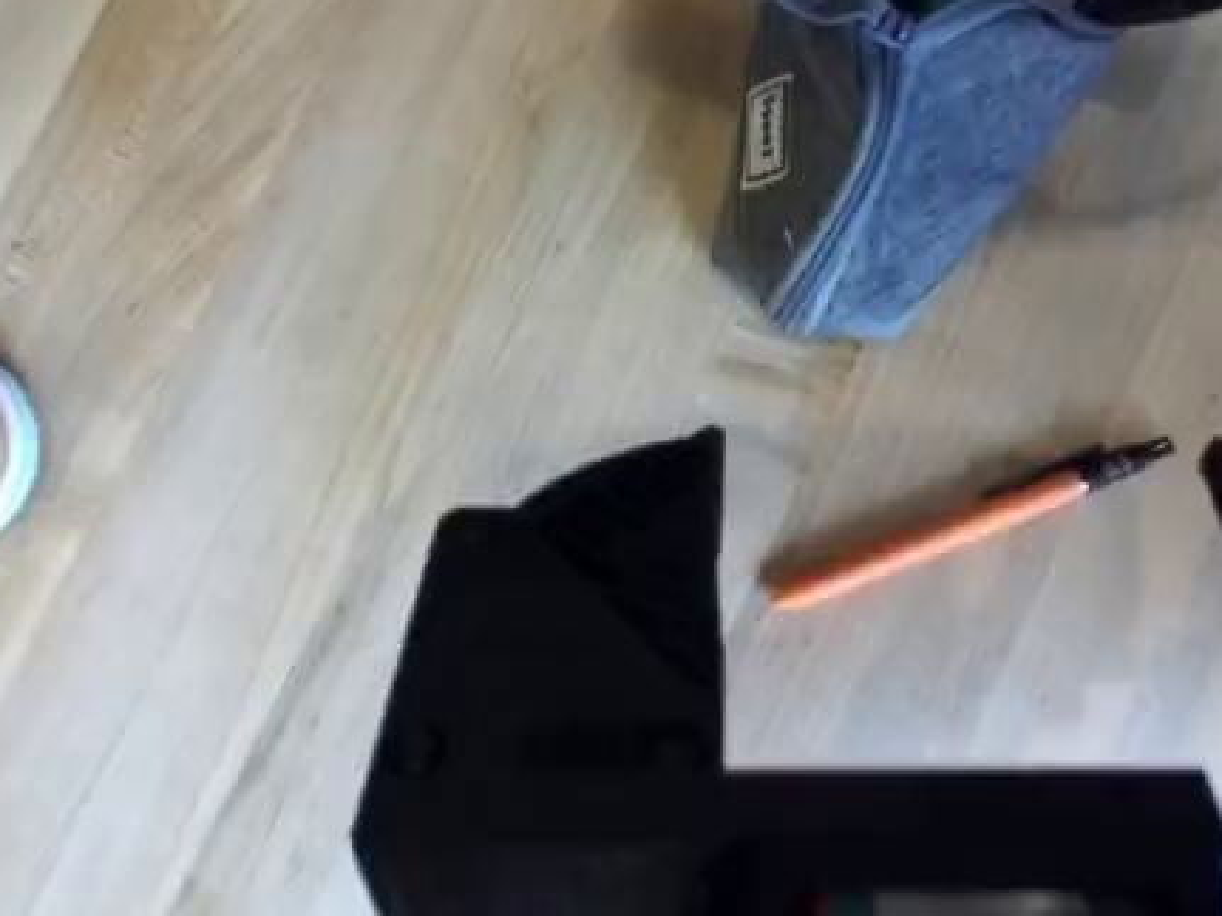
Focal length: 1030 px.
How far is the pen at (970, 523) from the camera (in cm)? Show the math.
Actual size ≈ 14.9 cm
Edge pixels: (780, 608), (1166, 437)
Size in pixels = √((1166 − 780)² + (608 − 437)²) = 422 px
Distance = focal length × actual size ÷ size in pixels = 1030 × 14.9 ÷ 422 = 36.4 cm
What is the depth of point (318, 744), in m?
0.371
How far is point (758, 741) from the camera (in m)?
0.365
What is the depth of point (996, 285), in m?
0.378
